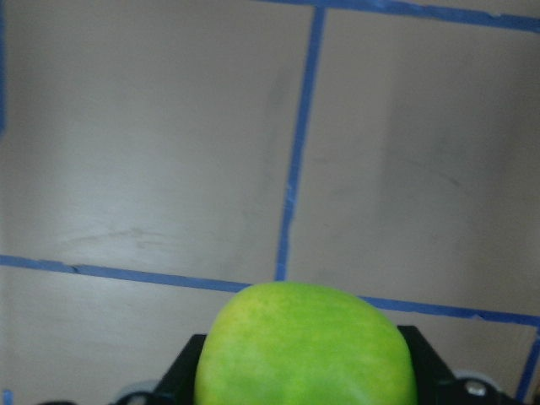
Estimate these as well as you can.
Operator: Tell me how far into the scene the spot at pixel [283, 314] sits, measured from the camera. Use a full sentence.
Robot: As far as I can tell, the spot at pixel [283, 314] is 5.7 inches from the camera.
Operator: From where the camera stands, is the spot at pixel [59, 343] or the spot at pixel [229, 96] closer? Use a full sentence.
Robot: Comparing the spot at pixel [59, 343] with the spot at pixel [229, 96], the nearer to the camera is the spot at pixel [229, 96].
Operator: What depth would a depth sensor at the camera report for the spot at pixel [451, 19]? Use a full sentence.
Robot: From the viewpoint of this photo, the spot at pixel [451, 19] is 11.3 inches away.
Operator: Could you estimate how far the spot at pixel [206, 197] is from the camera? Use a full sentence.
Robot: The depth of the spot at pixel [206, 197] is 12.9 inches.
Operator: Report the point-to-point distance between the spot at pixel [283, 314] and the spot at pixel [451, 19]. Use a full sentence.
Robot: The spot at pixel [283, 314] and the spot at pixel [451, 19] sit about 10.2 inches from each other.
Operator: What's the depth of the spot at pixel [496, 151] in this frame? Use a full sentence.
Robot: The camera is separated from the spot at pixel [496, 151] by 12.2 inches.
